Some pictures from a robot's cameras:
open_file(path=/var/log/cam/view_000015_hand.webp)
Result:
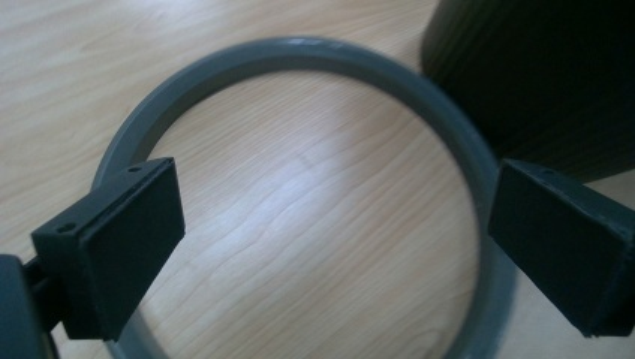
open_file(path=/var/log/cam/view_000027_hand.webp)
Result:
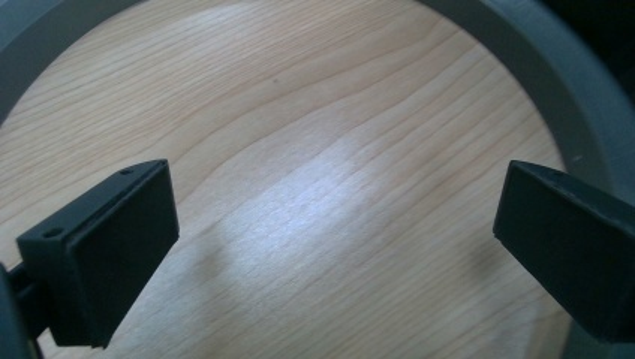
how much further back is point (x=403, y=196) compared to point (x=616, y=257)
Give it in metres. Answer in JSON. {"estimate_m": 0.062}
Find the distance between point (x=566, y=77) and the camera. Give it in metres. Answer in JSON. {"estimate_m": 0.129}
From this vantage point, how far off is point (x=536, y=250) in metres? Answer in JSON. {"estimate_m": 0.079}
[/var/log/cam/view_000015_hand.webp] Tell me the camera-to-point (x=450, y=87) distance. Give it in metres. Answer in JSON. {"estimate_m": 0.233}
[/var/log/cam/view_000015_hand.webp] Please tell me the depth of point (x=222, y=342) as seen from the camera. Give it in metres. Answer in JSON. {"estimate_m": 0.177}
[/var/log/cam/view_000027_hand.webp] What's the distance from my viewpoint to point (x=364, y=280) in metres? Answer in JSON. {"estimate_m": 0.111}
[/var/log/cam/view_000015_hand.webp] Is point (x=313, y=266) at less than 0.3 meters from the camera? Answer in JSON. {"estimate": true}
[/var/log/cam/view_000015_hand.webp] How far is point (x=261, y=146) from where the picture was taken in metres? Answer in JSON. {"estimate_m": 0.222}
